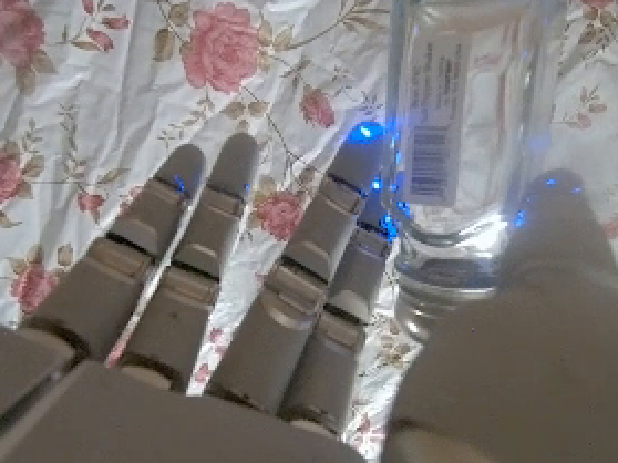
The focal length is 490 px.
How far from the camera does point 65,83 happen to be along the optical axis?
489 millimetres

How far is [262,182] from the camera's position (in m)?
0.581

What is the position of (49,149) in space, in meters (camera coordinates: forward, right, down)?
(0.497, -0.261, -0.075)

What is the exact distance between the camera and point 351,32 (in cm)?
56.6

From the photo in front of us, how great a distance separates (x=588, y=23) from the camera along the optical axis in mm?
643

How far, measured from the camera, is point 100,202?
1.710 ft

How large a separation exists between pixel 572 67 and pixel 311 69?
0.334 meters

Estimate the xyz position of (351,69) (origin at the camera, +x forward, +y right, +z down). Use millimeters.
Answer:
(573, 46, -165)

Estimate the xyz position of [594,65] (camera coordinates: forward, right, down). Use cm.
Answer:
(65.2, 35.8, -19.0)

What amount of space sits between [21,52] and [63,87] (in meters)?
0.043

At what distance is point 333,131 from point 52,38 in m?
0.297

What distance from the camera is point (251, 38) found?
53.6 centimetres

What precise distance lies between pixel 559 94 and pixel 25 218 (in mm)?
637

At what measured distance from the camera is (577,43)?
2.103 feet

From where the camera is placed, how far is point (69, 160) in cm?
50.5

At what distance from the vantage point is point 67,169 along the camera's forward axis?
50.6 cm
